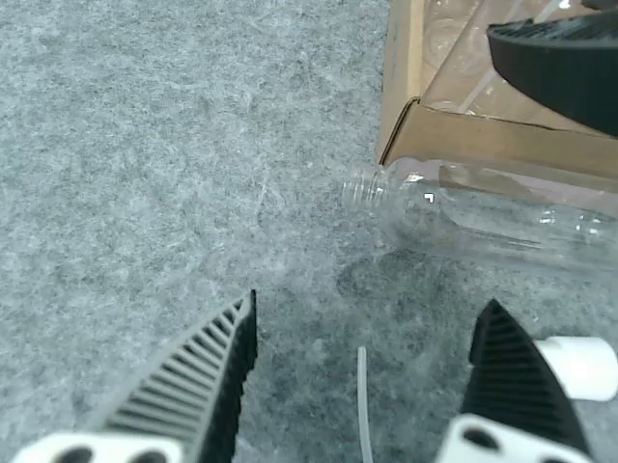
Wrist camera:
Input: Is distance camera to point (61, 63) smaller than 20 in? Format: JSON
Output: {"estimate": true}
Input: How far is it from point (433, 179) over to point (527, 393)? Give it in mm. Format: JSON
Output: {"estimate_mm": 118}
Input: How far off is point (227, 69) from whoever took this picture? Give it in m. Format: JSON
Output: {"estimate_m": 0.27}
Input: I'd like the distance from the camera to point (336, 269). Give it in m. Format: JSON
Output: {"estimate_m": 0.20}
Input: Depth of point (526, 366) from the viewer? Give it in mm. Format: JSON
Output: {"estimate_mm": 95}
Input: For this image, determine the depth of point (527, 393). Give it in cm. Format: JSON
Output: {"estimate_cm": 9}
